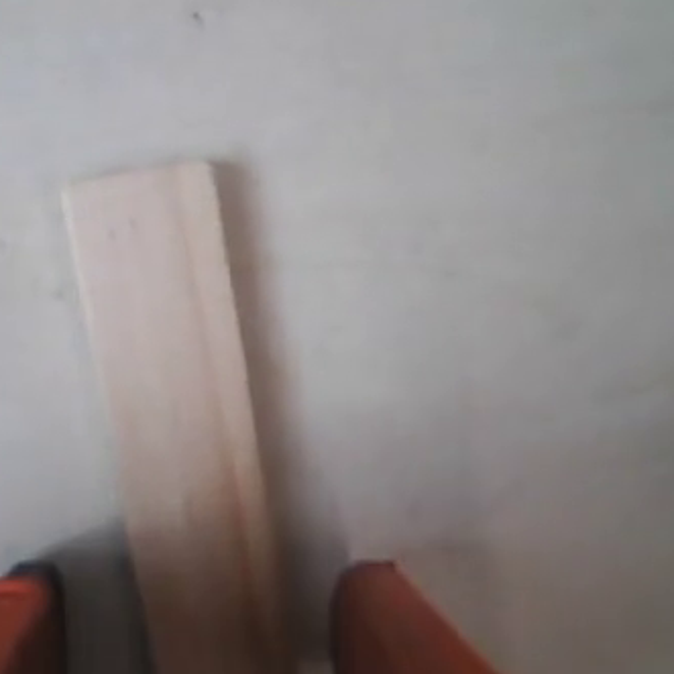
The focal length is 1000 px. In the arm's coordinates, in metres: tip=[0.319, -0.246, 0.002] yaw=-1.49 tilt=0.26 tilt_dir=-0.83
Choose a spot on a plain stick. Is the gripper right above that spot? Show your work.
Plain stick: pixel (180, 477)
Going straight down, the gripper lands at: (208, 635)
Gap right in the image ≈ -0.003 m
Gap up in the image ≈ 0.019 m
Image right, in the arm's axes = (cos(yaw), sin(yaw)) = (cos(-1.49), sin(-1.49)) = (0.081, -0.997)
Image up, in the arm's axes = (-sin(yaw), cos(yaw)) = (0.997, 0.081)
Move = gap right × image right + gap up × image up = -0.003 × (0.081, -0.997) + 0.019 × (0.997, 0.081) = (0.019, 0.005) m
New position = tip + move = (0.319, -0.246) + (0.019, 0.005) = (0.338, -0.241) m
Distance to move = √(0.019² + 0.005²) = 0.01965 m
Lined up (within 0.02 m)? 0.01965 < 0.02, so yes
